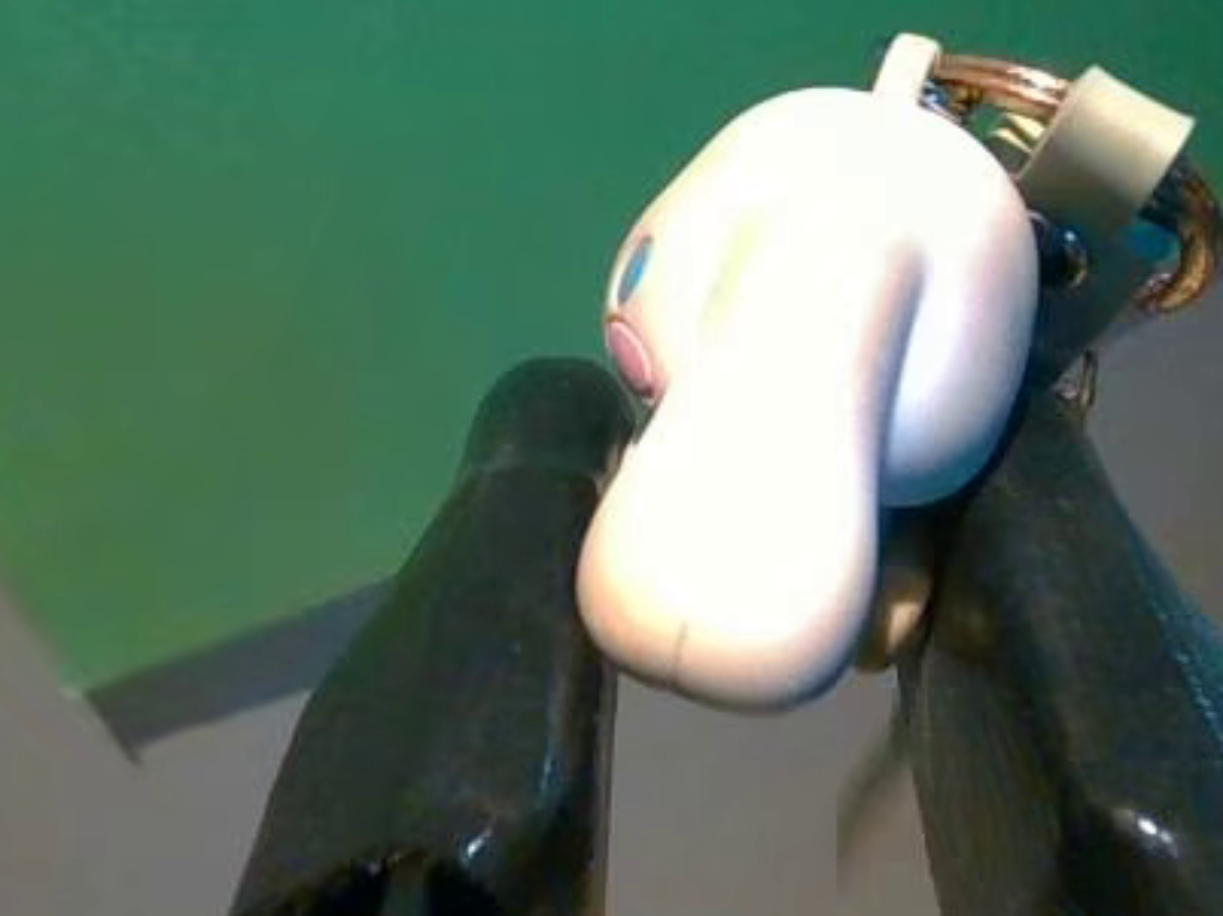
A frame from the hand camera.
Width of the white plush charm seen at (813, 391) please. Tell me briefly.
Around 3 centimetres across.
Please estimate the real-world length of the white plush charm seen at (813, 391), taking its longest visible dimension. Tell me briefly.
Estimated 4 centimetres.
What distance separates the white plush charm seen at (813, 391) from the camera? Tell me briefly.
Maybe 7 centimetres.
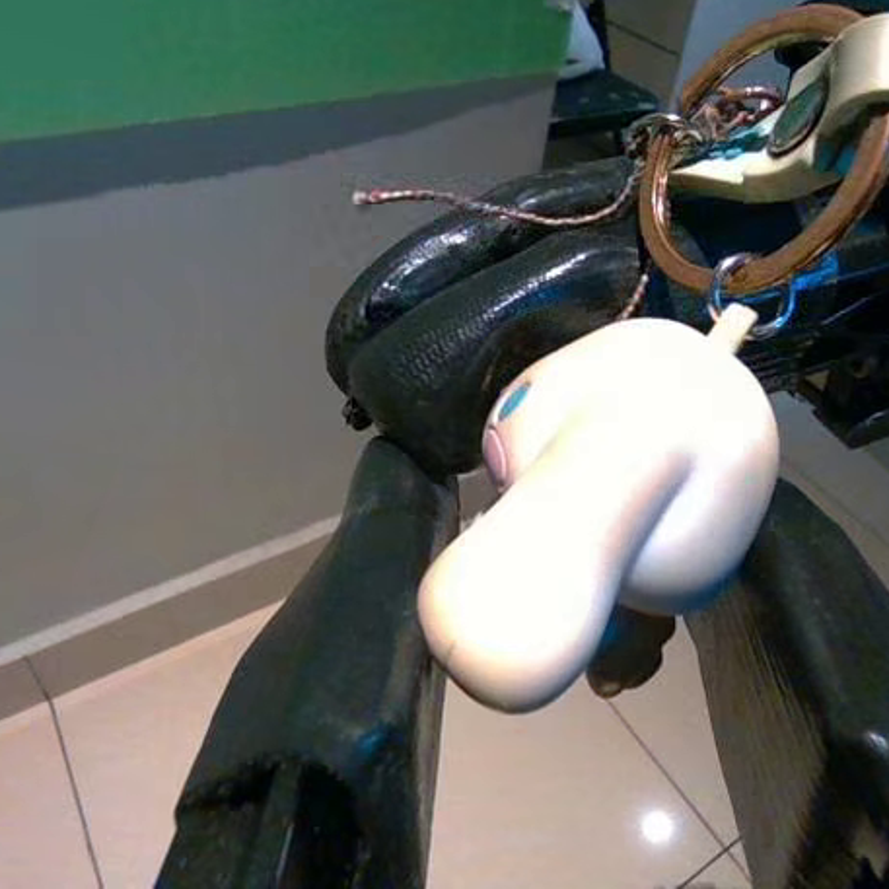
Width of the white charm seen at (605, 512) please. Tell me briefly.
Around 4 centimetres across.
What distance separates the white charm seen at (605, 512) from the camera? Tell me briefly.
Maybe 7 centimetres.
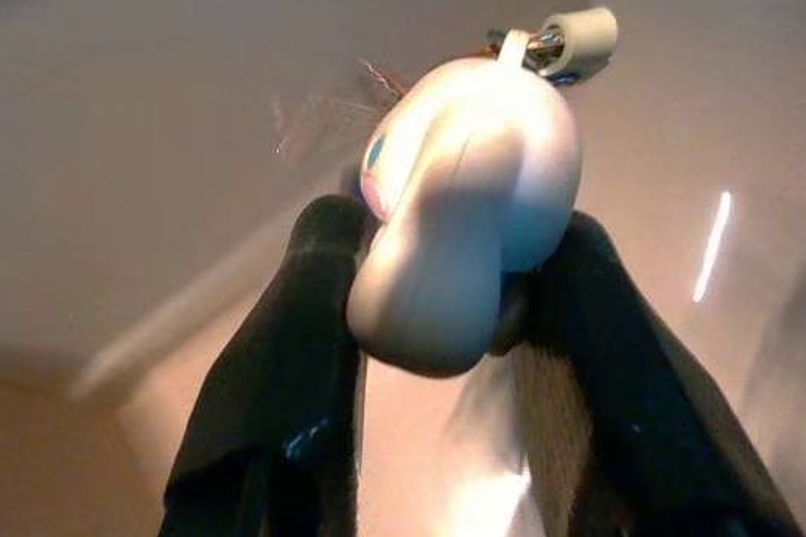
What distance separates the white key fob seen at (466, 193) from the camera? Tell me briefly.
Maybe 7 centimetres.
